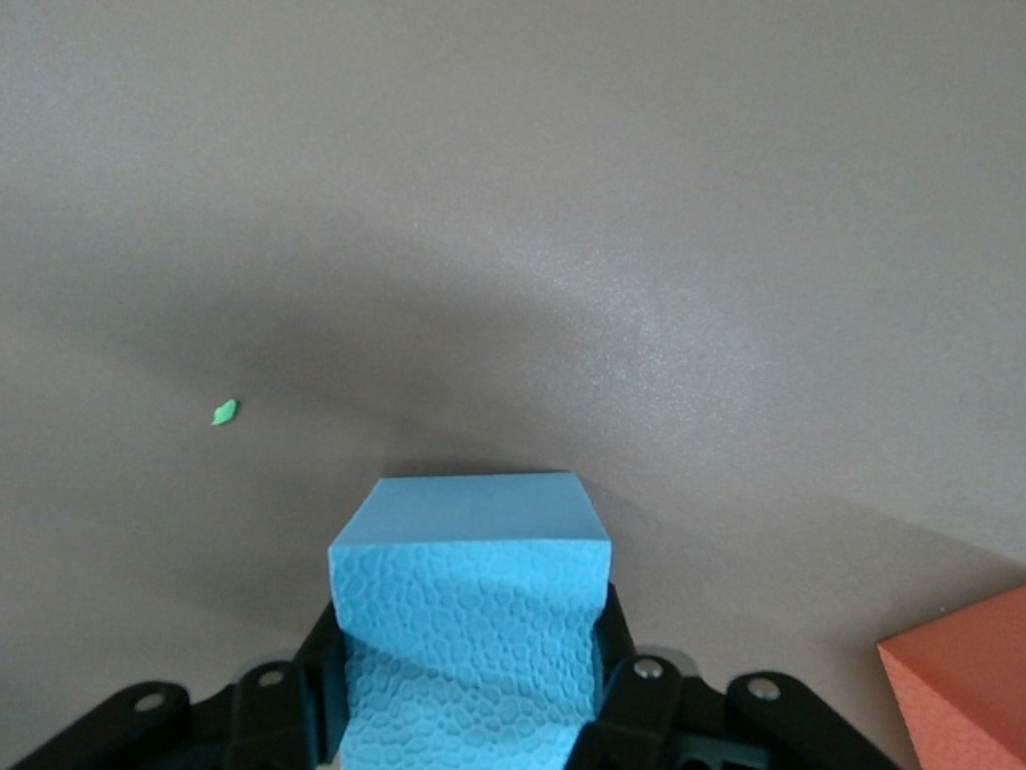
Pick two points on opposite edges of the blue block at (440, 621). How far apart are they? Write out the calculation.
Real span ≈ 5.5 cm
Edge pixels: (339, 621), (593, 621)
Apparent span = 593 − 339 = 254 px
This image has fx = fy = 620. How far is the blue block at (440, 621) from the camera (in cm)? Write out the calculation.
Depth = focal length × real span / apparent span = 620 × 5.5 / 254 = 13.4 cm
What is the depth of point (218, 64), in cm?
17.1
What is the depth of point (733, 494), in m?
0.188
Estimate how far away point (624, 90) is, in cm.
17.6
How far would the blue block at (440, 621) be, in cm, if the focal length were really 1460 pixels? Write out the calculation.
Depth = focal length × real span / apparent span = 1460 × 5.5 / 254 = 31.6 cm
